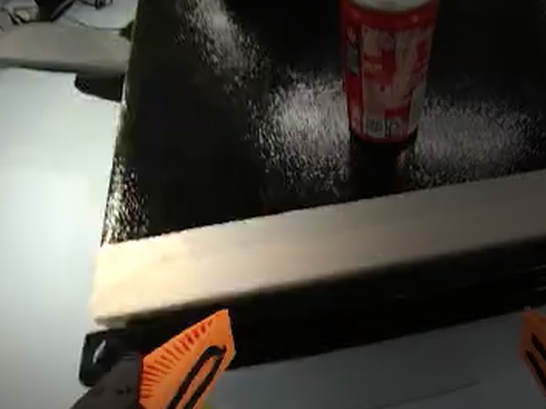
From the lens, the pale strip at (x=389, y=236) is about 23 cm away.
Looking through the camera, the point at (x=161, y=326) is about 25 cm away.
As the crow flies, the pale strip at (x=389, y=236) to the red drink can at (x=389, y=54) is 11 cm.
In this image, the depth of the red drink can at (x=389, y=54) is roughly 22 cm.
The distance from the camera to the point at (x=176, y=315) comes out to 24 cm.
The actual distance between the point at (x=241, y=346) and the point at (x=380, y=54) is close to 19 cm.
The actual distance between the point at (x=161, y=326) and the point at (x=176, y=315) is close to 1 cm.
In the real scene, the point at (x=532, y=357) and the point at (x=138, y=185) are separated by 28 cm, point to point.
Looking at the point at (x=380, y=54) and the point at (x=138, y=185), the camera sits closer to the point at (x=380, y=54).
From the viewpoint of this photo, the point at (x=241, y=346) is 23 cm away.
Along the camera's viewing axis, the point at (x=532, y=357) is 14 cm out.
